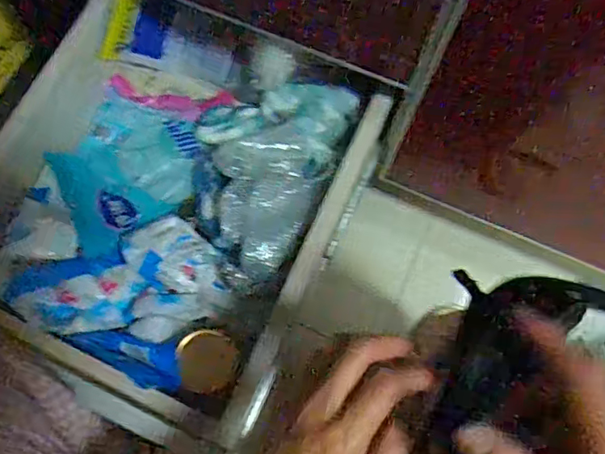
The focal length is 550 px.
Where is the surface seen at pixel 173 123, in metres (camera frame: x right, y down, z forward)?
(-0.170, -0.137, 0.712)

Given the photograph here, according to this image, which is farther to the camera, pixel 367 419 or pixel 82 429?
pixel 82 429

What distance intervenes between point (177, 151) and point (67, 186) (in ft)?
0.471

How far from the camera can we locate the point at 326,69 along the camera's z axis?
66.4 centimetres

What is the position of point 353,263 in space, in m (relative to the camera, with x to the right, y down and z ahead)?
(0.076, 0.056, 0.838)

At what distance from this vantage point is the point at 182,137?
70.9 centimetres

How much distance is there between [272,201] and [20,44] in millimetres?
439

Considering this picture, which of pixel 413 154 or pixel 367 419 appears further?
pixel 413 154

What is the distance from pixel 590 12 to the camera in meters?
0.683

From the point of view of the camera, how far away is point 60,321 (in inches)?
22.18

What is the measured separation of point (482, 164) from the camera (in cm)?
80.7

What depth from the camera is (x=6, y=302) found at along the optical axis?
1.766ft

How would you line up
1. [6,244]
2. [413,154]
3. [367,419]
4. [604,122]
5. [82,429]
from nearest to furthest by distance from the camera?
[367,419], [82,429], [6,244], [604,122], [413,154]

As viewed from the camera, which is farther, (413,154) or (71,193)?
(413,154)

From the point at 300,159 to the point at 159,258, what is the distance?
19.9 cm

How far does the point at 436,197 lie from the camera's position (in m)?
0.833

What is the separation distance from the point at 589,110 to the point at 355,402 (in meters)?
0.575

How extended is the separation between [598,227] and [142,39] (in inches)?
25.82

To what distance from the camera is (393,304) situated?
839 mm

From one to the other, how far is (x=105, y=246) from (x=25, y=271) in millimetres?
91

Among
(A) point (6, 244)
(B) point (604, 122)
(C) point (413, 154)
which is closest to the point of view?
(A) point (6, 244)

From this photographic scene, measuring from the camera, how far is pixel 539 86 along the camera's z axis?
74.6 centimetres

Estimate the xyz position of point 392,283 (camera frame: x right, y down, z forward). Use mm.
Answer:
(135, 85, 842)
